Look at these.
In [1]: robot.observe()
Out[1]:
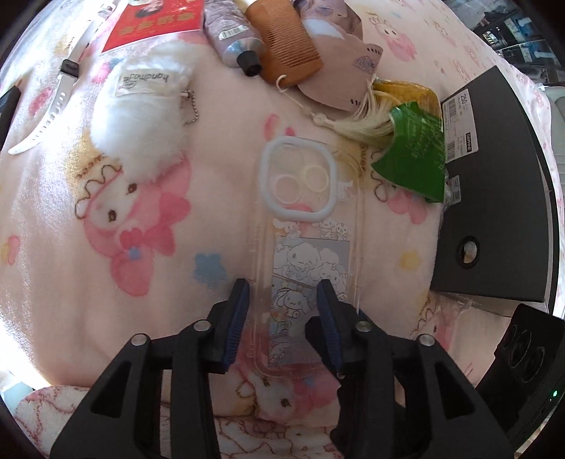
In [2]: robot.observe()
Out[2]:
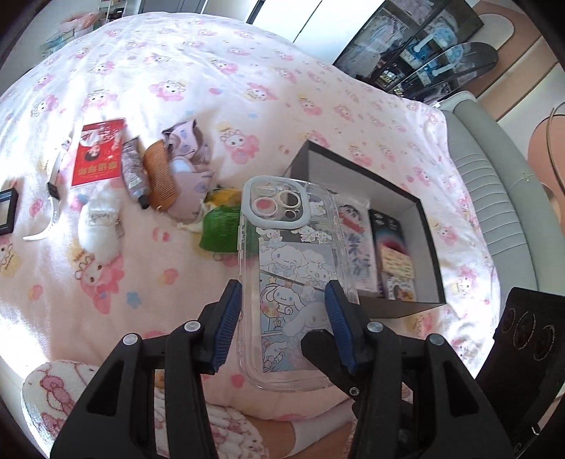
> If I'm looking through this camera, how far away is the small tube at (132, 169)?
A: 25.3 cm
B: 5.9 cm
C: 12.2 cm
A
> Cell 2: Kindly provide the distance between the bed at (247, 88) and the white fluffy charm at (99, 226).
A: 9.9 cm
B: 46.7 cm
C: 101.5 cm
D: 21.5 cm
B
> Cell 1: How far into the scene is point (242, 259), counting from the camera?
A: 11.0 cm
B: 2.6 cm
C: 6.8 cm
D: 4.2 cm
A
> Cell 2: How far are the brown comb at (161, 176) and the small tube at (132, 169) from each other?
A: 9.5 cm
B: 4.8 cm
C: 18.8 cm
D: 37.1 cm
B
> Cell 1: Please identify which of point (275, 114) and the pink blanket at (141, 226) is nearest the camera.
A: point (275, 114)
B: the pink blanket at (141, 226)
B
